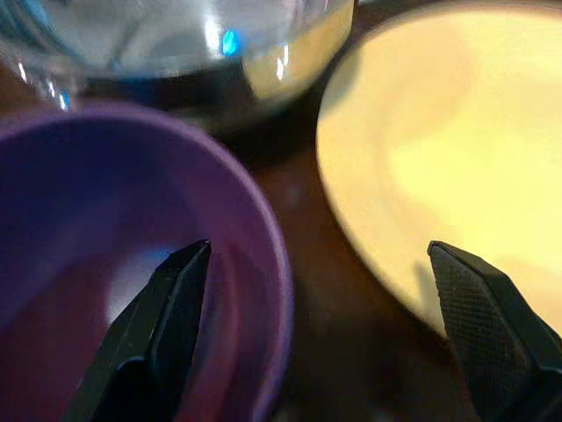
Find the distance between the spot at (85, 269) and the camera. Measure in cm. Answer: 14.1 centimetres from the camera.
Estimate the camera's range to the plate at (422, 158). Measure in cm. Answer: Close to 17.9 centimetres.
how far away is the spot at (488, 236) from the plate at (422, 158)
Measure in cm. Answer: Around 4.8 centimetres.
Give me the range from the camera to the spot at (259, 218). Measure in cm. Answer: It's roughly 9.9 centimetres from the lens.
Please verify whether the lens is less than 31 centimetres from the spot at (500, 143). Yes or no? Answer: Yes
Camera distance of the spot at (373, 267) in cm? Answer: Approximately 13.9 centimetres.
